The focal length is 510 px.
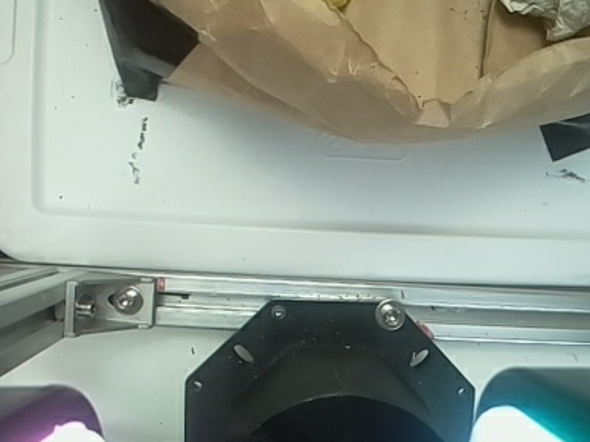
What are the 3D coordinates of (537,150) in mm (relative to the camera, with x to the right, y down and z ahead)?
(134, -39, 280)

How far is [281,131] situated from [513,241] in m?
0.142

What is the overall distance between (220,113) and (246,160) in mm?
30

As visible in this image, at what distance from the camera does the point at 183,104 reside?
0.280 metres

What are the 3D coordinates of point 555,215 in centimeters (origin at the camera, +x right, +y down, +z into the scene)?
(14.5, -0.3, 28.1)

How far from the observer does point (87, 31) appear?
28.0cm

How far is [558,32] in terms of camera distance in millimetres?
263

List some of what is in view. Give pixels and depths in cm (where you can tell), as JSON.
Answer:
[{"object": "black mount", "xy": [328, 400]}, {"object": "white board", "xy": [345, 188], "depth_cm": 28.0}, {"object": "aluminium rail", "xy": [209, 302], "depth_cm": 28.2}]

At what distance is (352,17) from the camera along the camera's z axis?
0.277m

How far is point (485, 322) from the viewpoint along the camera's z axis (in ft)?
0.932

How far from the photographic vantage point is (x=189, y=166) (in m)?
0.280

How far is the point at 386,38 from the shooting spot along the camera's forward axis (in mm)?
278

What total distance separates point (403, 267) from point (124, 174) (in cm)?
16.4

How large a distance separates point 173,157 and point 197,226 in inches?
1.60

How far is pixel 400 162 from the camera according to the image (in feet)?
0.919
